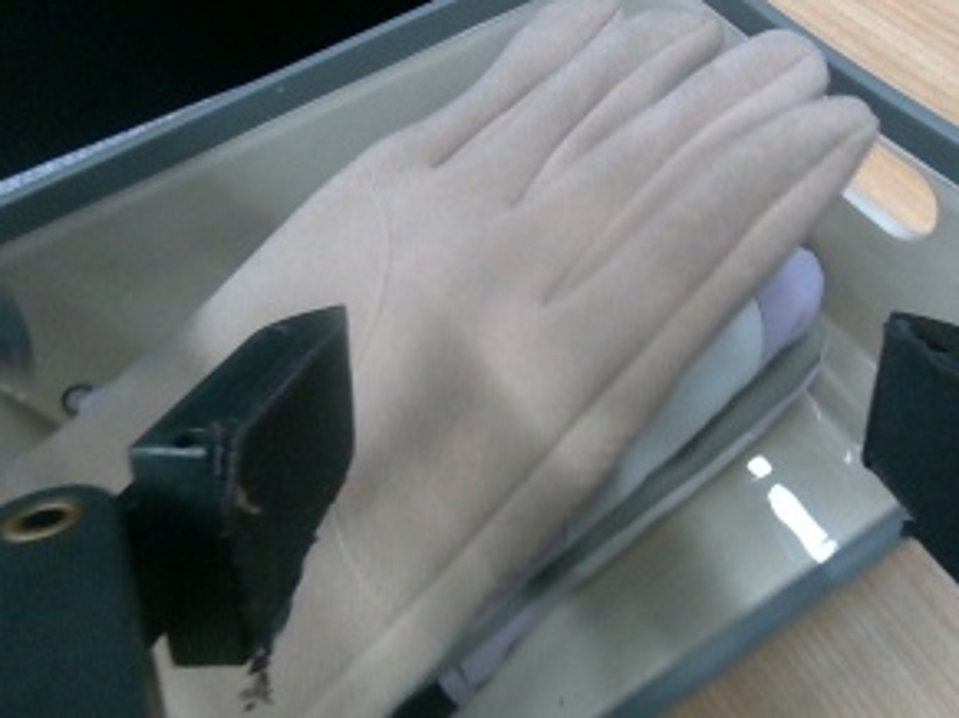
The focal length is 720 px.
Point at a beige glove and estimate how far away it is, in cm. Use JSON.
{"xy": [542, 242], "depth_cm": 13.8}
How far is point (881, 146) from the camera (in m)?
0.185
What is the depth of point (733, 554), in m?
0.203
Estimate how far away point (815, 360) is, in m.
0.201
